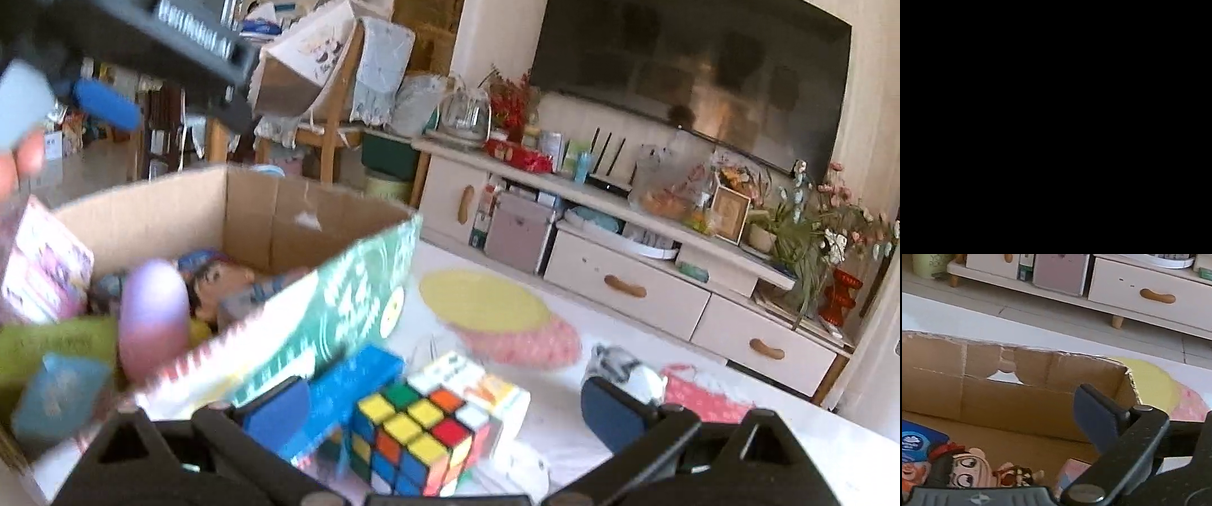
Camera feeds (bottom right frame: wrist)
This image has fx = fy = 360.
Compute the depth of the blue tissue pack near 917,442 in camera coordinates. I need it in millimeters. Format: JSON Answer: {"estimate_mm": 283}
Is the open cardboard box near 1013,377 at less than 100 millimeters from the camera? Format: JSON Answer: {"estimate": false}
Which one is less deep in the scene, the TV cabinet near 1148,266 or point 1088,370? Format: JSON Answer: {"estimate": "point 1088,370"}
Point 1088,370 is how far from the blue tissue pack near 917,442 (millimeters)? Format: JSON Answer: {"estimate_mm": 155}
Is point 1038,276 at less than 800 millimeters from the camera? Format: JSON Answer: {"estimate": false}
